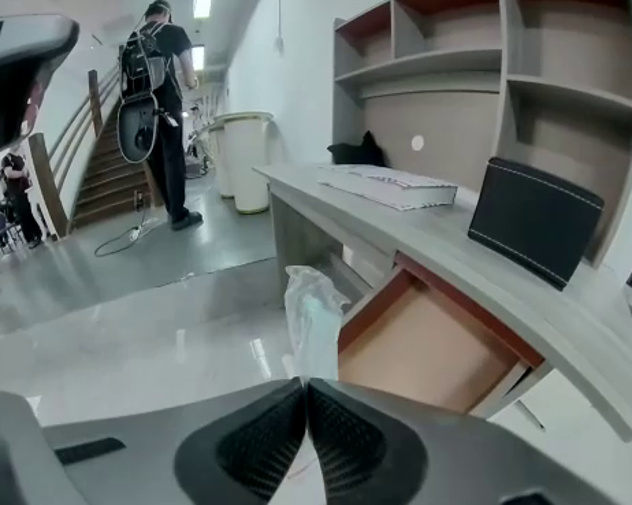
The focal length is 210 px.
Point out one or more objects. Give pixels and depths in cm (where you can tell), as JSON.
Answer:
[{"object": "small clear plastic packet", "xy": [311, 315]}, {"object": "stairs", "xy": [111, 184]}, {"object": "open desk drawer", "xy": [435, 346], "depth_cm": 22.8}]

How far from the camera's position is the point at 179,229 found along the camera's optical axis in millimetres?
1389

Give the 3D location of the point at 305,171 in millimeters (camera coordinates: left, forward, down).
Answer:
(31, 633, -252)

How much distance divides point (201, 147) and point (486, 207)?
5.957 meters

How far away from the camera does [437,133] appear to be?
21.64 inches

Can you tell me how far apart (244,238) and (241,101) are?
282.2 cm

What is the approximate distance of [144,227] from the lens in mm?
1446

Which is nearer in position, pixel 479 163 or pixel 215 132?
pixel 479 163

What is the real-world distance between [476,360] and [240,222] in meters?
1.546

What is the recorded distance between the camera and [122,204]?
193.7cm

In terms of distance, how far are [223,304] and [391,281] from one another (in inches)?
32.13

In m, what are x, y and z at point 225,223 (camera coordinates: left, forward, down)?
(0.673, 1.466, -0.225)

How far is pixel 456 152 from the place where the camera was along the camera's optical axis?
20.25 inches

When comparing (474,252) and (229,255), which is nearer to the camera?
(474,252)

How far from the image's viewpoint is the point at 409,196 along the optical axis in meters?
0.296

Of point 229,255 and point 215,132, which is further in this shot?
point 215,132

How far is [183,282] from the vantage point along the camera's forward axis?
817 millimetres

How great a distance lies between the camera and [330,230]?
41.3 centimetres
